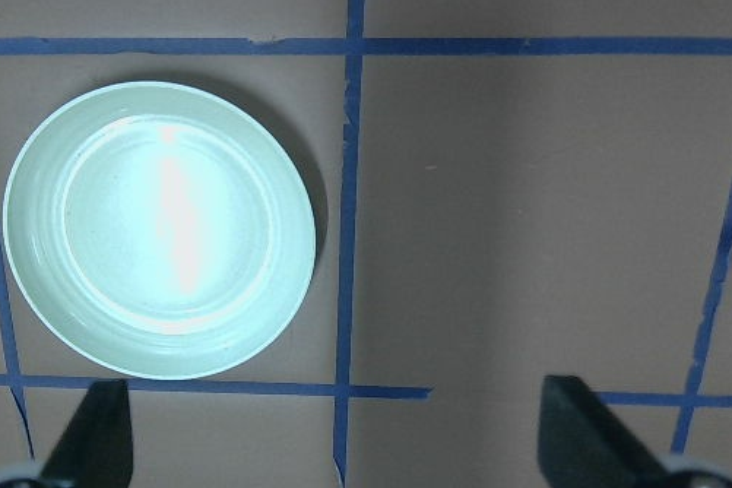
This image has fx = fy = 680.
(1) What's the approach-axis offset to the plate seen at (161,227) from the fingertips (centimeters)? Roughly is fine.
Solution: Estimated 28 centimeters.
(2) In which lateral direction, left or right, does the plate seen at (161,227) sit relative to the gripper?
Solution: Left for the plate seen at (161,227).
